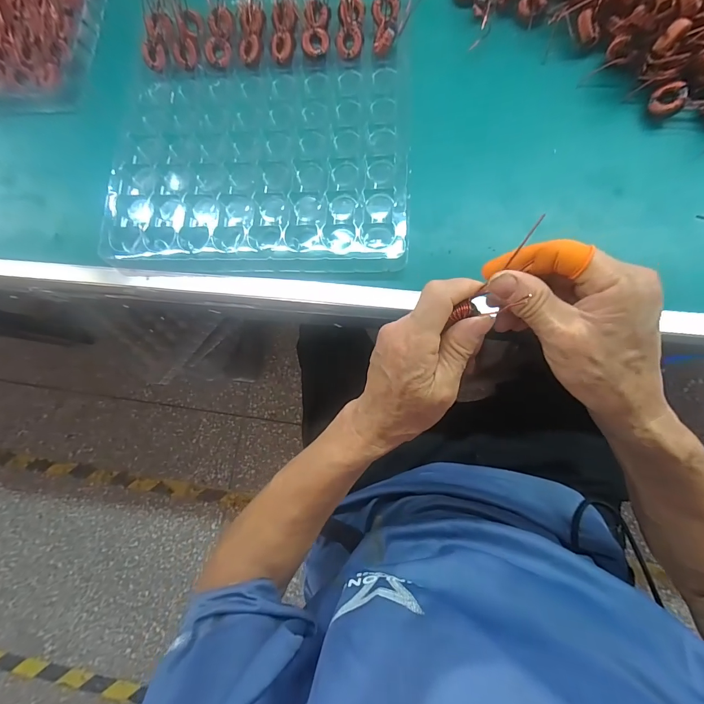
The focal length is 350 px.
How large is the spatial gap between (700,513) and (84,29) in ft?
2.377

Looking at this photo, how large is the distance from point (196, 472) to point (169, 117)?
931 millimetres

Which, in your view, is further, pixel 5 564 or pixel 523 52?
pixel 5 564

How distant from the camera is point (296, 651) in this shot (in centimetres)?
24.4

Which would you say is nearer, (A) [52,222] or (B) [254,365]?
(A) [52,222]

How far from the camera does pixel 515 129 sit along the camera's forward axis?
0.325m

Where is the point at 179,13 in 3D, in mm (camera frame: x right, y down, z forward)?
(-176, -347, 358)

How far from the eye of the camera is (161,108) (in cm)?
36.4

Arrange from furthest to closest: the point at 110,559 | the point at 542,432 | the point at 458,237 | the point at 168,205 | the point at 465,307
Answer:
1. the point at 110,559
2. the point at 542,432
3. the point at 168,205
4. the point at 458,237
5. the point at 465,307

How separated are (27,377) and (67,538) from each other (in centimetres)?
51.5

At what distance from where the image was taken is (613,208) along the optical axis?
30.6 centimetres

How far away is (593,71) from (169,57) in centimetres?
41.8

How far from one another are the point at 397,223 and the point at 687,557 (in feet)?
1.094

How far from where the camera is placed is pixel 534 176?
0.320 metres

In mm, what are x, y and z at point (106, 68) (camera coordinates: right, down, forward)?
(-262, -303, 375)

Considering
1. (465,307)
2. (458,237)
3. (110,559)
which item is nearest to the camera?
(465,307)

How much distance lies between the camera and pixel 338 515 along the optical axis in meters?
0.405

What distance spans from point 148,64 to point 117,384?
1015 mm

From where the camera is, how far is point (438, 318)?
21.5cm

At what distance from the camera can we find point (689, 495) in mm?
232

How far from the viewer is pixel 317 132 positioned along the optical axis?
0.341 metres

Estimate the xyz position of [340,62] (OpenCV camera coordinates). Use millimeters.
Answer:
(-11, -286, 345)

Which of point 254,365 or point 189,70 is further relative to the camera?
point 254,365
